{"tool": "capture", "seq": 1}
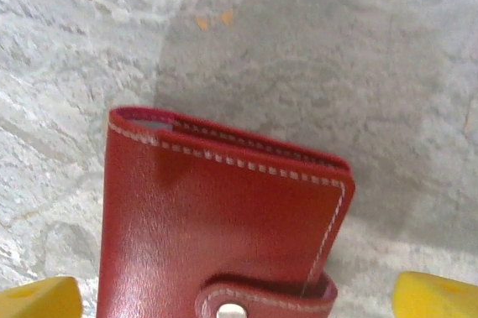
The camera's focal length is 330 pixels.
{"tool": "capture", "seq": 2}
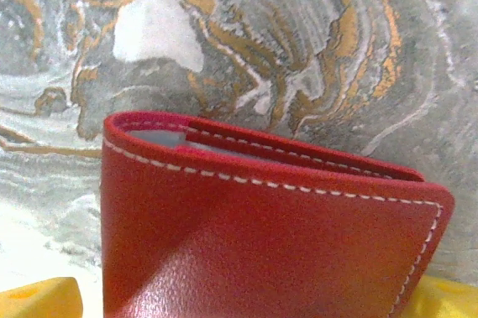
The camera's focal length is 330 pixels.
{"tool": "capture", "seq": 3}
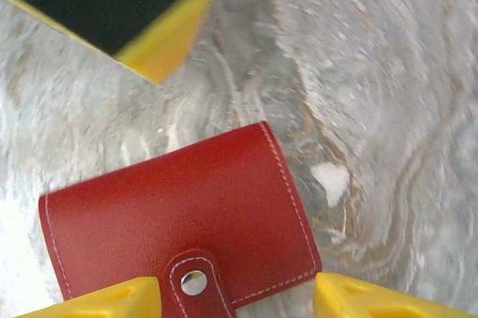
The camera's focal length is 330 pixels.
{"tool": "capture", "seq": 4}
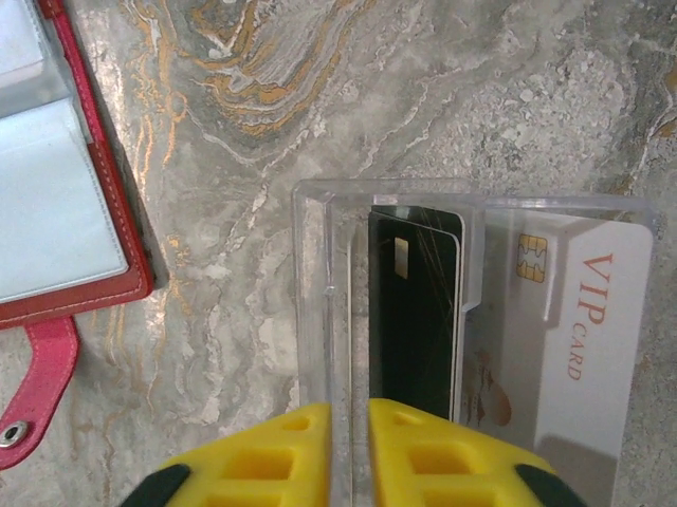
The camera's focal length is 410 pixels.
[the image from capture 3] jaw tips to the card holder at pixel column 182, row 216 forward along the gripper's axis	2 inches
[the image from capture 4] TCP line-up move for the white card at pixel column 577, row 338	right by 2 inches, up by 1 inch
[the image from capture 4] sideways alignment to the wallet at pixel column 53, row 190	left by 4 inches
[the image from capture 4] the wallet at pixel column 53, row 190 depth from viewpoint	6 inches
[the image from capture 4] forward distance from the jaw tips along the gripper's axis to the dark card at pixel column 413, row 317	1 inch
